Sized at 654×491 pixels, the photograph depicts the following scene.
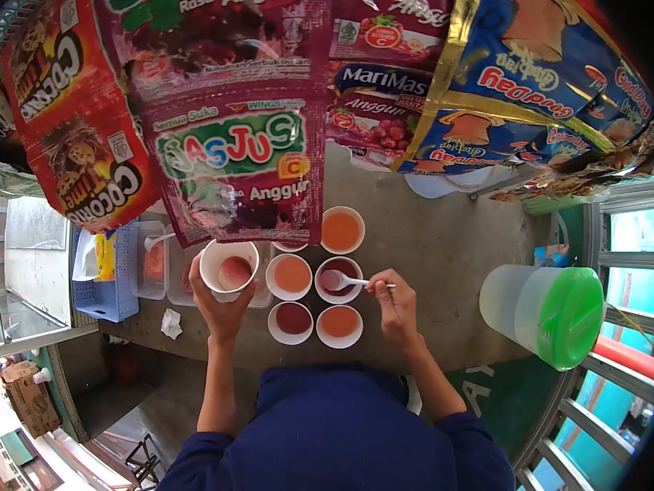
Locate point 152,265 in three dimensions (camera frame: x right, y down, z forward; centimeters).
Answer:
(-39.9, 4.3, 47.7)

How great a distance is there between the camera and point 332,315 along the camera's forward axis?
61.5cm

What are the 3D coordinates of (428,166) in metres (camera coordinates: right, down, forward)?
(0.087, -0.067, 0.195)

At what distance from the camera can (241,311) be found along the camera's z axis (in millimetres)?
316

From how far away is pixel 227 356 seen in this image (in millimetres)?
316

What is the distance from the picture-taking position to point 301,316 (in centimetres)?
49.5

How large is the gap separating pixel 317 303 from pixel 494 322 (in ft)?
1.22

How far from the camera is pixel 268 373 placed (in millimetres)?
454

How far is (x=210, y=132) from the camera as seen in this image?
7.8 cm

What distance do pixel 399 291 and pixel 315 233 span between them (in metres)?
0.23

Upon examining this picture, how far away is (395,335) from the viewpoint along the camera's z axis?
0.32 m

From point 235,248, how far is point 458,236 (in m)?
0.43

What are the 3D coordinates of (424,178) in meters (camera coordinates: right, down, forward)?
(0.155, -0.105, 0.366)

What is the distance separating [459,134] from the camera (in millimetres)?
125

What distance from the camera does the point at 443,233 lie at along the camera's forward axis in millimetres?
473
